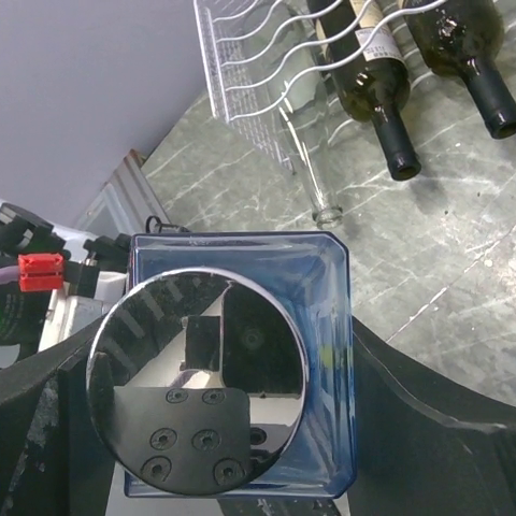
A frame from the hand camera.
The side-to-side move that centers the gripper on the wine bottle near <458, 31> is 19.9 centimeters right.
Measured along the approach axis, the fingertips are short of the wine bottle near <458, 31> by 35.9 centimeters.
